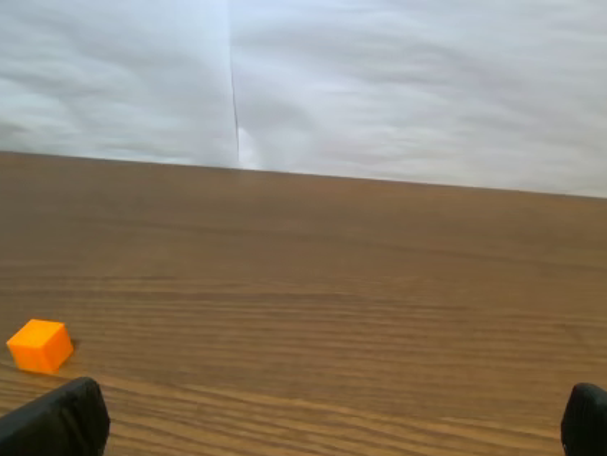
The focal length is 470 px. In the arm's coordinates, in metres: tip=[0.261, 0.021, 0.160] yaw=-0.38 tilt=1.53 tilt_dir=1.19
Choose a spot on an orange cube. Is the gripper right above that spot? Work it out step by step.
Orange cube: pixel (39, 344)
Where the gripper would land: below the image
Offset right in the image ≈ -0.202 m
Offset up in the image ≈ 0.176 m
Image right, in the arm's axes = (cos(yaw), sin(yaw)) = (cos(-0.38), sin(-0.38)) = (0.929, -0.371)
Image up, in the arm's axes = (-sin(yaw), cos(yaw)) = (0.371, 0.929)
Move = offset right × image right + offset up × image up = -0.202 × (0.929, -0.371) + 0.176 × (0.371, 0.929) = (-0.122, 0.238) m
New position = tip + move = (0.261, 0.021) + (-0.122, 0.238) = (0.139, 0.259) m
Length of the move = √((-0.122)² + 0.238²) = 0.267 m
Lined up (within 0.02 m)? 0.267 ≥ 0.02, so no
